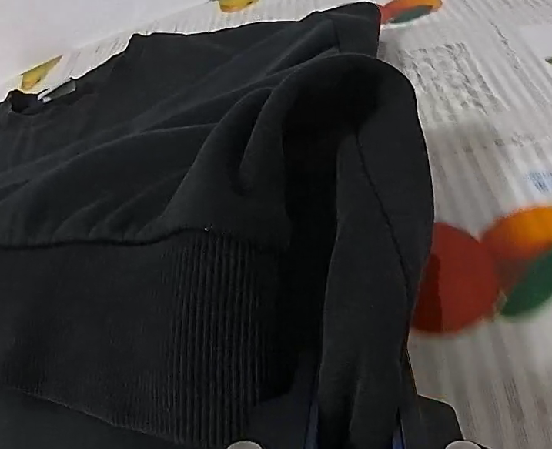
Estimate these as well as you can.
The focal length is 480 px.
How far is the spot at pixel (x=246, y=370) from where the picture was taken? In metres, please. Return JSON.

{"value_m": 0.117}

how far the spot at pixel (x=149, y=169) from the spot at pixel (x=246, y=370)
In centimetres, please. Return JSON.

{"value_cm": 11.3}

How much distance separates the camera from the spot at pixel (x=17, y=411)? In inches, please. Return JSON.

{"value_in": 6.2}

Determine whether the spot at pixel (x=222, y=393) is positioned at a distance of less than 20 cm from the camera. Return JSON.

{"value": true}

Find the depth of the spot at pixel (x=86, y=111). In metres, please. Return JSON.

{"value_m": 0.319}

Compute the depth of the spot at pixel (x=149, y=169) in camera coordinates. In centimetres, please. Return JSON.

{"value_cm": 19.9}

